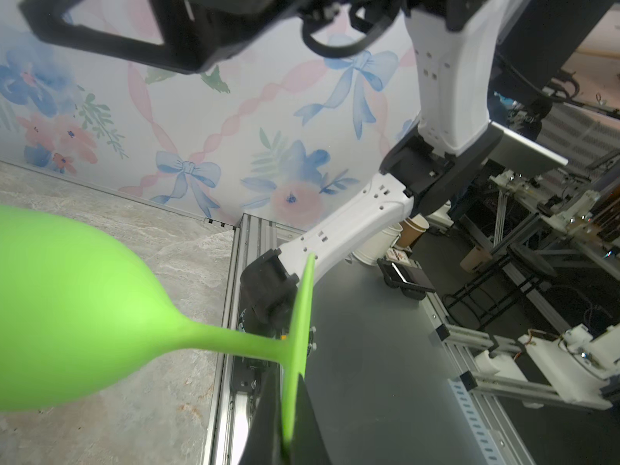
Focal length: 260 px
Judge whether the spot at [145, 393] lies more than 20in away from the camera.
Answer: no
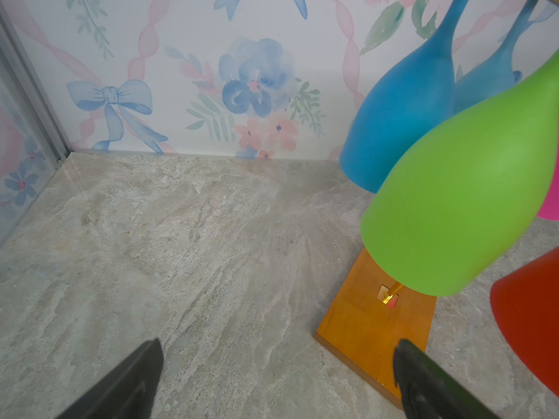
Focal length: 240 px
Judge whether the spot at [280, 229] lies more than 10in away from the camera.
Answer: yes
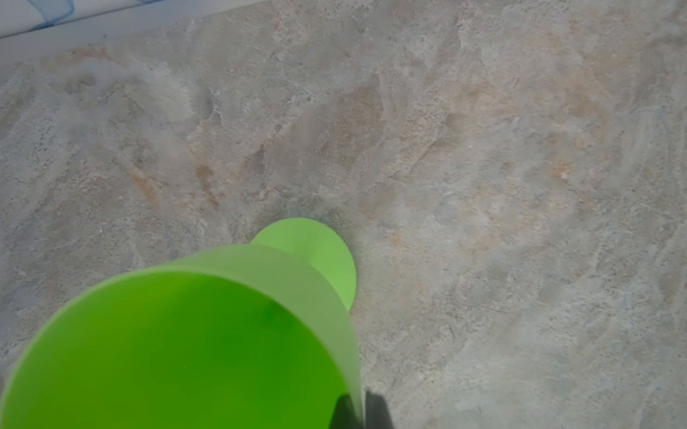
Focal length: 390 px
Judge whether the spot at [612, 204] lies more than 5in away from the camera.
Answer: yes
